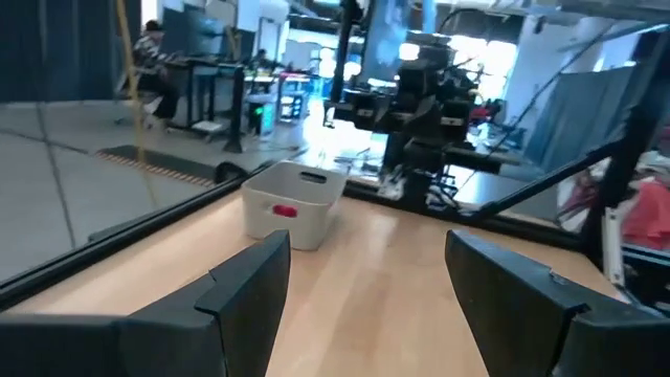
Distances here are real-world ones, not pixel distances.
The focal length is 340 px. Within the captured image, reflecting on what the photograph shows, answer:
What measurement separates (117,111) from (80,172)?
8.393 ft

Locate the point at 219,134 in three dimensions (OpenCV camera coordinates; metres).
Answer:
(-1.658, -0.805, 4.738)

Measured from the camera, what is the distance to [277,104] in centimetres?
492.1

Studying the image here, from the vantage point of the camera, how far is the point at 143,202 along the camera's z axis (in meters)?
2.604

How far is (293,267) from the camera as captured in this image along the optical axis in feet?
1.573

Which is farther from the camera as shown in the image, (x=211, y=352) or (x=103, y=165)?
(x=103, y=165)

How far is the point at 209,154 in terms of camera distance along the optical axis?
157.07 inches

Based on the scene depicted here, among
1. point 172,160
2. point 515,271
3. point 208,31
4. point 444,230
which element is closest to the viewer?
point 515,271

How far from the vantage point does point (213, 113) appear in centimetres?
477.9

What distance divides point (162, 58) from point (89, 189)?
7.086 ft

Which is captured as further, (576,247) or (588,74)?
(588,74)

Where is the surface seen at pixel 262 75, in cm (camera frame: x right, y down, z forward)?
(-105.5, -162.1, 472.3)

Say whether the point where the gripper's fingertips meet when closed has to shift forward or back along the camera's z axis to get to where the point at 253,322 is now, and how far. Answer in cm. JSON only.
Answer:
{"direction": "back", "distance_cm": 3.7}

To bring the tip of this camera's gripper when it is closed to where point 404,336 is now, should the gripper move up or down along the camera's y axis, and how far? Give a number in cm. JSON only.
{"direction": "down", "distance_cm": 14.3}

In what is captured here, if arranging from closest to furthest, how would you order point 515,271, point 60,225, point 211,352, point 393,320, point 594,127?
1. point 211,352
2. point 515,271
3. point 393,320
4. point 60,225
5. point 594,127

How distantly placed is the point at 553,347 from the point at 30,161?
4.069 m

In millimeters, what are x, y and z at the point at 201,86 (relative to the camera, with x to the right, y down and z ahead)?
(-1833, -1421, 4540)

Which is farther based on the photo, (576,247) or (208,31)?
(208,31)

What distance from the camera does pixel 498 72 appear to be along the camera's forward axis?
4.297 m

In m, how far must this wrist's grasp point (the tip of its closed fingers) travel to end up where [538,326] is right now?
0.053

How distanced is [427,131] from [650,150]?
1.686ft

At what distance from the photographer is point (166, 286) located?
39.8cm

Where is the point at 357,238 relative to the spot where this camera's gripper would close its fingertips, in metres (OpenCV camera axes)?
(0.024, 0.062, 0.487)

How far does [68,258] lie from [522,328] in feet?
1.571

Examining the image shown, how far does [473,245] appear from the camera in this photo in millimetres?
91

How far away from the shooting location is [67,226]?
2.137 metres

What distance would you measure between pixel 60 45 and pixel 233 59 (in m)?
2.142
